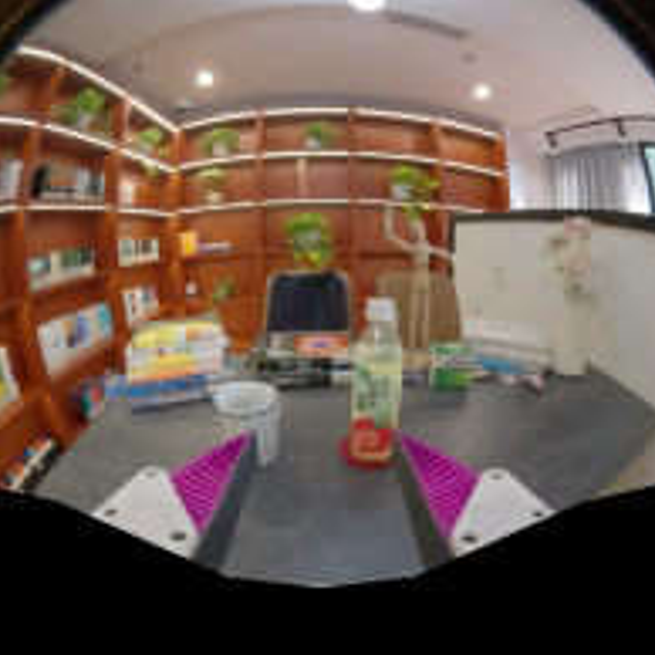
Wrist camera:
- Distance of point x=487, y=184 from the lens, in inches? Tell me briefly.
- Point x=487, y=184 lies at roughly 94.0 in from the camera.
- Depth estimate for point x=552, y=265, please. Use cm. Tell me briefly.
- Seen from the camera, point x=552, y=265 lies at a depth of 51.2 cm.
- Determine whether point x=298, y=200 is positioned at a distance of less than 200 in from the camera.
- Yes.
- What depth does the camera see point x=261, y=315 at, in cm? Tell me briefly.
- From where the picture was taken, point x=261, y=315 is about 274.4 cm away.
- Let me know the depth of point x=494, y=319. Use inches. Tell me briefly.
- Seen from the camera, point x=494, y=319 lies at a depth of 43.5 in.
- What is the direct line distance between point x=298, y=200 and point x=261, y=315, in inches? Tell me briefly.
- The direct distance between point x=298, y=200 and point x=261, y=315 works out to 43.8 in.
